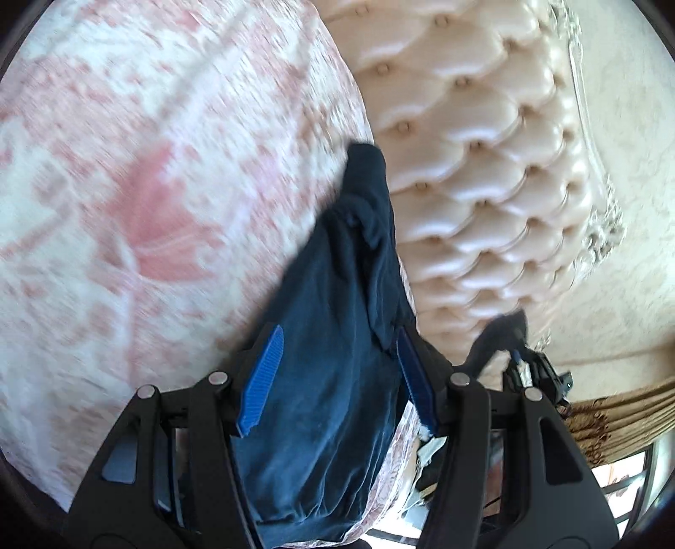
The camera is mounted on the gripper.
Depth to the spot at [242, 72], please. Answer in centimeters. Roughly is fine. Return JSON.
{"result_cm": 13}

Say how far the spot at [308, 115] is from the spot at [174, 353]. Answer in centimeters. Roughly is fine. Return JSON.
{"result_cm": 21}

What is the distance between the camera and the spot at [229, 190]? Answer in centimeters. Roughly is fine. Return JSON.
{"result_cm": 13}

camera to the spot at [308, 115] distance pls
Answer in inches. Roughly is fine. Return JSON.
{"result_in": 8}

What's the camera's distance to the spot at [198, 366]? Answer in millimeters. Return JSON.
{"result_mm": 106}

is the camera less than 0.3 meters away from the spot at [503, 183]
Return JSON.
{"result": false}

